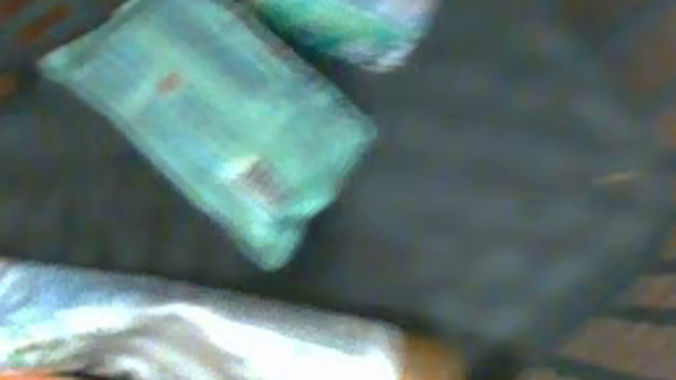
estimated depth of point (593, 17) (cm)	38.6
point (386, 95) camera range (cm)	39.8
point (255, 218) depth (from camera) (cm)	35.3
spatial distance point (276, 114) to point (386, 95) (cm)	6.5
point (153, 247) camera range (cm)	37.7
